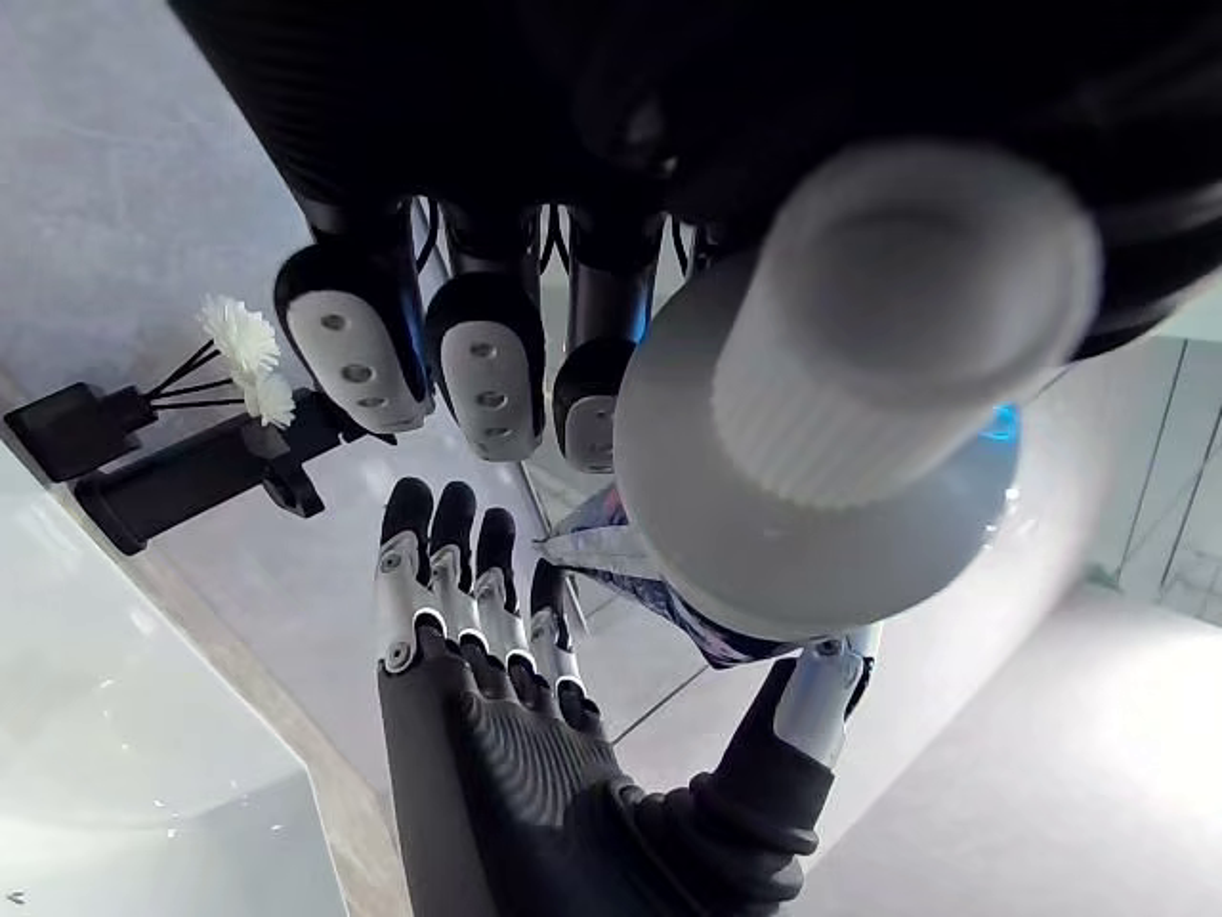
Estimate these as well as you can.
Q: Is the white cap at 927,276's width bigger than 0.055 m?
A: No
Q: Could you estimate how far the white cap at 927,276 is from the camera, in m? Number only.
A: 0.045
